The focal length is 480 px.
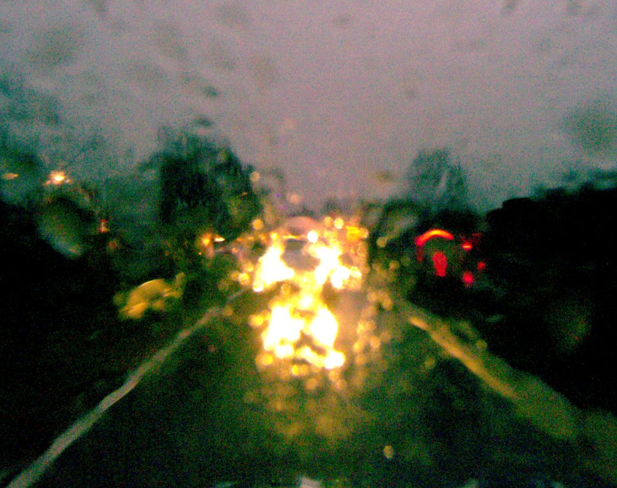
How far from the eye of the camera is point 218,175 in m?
22.2

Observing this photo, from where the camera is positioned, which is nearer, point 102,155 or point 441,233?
point 441,233

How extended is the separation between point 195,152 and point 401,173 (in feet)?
46.7

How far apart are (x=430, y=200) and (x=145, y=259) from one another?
655 centimetres

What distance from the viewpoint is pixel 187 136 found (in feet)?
78.1

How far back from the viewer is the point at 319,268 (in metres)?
12.0

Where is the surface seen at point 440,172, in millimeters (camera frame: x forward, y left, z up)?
(11174, -3088, 1654)

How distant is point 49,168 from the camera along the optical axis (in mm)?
13692

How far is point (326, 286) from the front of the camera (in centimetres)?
1271

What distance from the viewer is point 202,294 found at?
13.3m

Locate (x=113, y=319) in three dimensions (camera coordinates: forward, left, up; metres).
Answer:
(6.57, 2.66, -1.04)

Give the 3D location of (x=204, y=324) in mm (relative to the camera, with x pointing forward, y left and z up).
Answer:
(9278, 2012, -1552)

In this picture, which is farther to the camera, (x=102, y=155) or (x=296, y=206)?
(x=102, y=155)

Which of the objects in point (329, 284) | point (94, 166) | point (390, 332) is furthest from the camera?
point (94, 166)

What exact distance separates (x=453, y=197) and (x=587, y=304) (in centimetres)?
1182

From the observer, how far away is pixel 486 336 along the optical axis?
6732 mm

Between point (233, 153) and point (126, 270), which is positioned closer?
point (126, 270)

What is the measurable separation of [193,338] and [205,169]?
14.7 meters

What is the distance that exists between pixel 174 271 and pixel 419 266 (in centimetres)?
788

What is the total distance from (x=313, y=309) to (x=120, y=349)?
17.7ft

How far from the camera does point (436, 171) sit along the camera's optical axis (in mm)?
10761

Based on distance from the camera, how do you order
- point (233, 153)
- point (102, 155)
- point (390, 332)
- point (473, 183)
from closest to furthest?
point (390, 332)
point (473, 183)
point (102, 155)
point (233, 153)

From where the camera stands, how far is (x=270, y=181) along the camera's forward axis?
36.0 m
